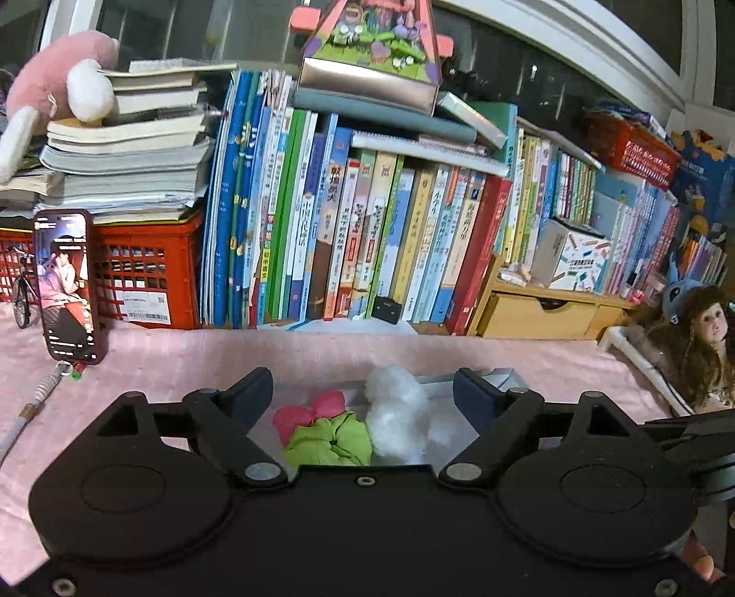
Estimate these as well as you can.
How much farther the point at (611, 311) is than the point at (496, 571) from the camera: 0.48m.
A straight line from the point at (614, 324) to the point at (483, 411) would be 0.60m long.
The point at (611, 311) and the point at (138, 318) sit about 0.74m from each other.
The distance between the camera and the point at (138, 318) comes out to 0.34m.
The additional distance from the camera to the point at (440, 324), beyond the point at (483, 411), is 0.39m.
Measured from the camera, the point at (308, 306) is 0.44m away.
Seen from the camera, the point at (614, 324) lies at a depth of 0.53m.
